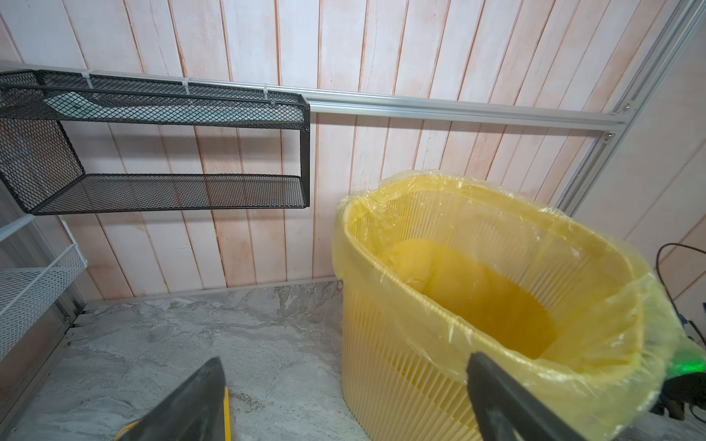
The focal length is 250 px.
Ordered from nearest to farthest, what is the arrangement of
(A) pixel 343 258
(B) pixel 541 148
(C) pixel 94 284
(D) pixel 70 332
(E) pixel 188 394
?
(E) pixel 188 394, (A) pixel 343 258, (D) pixel 70 332, (C) pixel 94 284, (B) pixel 541 148

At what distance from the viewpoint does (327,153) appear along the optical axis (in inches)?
18.77

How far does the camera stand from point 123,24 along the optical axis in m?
0.33

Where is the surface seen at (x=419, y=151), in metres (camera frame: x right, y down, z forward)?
(0.151, -0.144, 0.516)

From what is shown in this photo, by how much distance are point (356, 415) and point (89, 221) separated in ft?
1.79

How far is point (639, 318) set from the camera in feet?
0.55

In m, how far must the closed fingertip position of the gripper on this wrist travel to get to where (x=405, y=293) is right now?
0.09

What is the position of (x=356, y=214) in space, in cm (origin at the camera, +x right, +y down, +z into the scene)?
(1.0, -1.0, 26.2)

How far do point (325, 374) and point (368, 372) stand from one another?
0.17 metres

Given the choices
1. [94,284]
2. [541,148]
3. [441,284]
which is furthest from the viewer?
[541,148]

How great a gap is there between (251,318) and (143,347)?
17.7 cm

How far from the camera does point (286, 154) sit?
0.46m

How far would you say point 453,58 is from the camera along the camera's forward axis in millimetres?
440

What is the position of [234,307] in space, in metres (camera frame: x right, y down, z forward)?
(-0.230, 0.157, 0.508)

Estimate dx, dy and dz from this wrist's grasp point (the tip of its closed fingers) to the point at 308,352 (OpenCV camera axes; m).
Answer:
(-0.069, 0.164, 0.350)

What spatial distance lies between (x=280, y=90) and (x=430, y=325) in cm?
36.7

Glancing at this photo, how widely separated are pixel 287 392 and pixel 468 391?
37.7 centimetres

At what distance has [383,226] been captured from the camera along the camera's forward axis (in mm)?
326

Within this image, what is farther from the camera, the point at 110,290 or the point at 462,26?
the point at 110,290

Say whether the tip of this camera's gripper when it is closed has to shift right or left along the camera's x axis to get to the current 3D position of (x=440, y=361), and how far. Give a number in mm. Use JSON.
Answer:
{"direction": "right", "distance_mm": 63}

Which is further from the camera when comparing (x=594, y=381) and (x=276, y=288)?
(x=276, y=288)

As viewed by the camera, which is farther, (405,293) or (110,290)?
(110,290)

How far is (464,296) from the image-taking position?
1.294 feet

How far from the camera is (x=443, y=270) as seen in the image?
41.0 cm

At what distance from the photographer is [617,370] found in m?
0.14

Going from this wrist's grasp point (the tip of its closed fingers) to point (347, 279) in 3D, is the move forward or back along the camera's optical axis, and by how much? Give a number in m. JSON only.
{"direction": "forward", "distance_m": 0.146}

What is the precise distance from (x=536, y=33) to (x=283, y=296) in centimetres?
68.0
